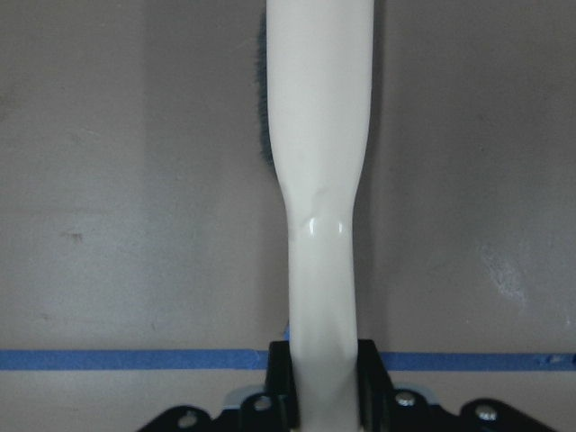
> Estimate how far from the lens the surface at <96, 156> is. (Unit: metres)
approximately 0.193 metres
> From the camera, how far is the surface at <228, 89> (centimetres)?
approximately 19.3 centimetres
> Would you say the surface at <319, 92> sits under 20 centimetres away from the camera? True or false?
true
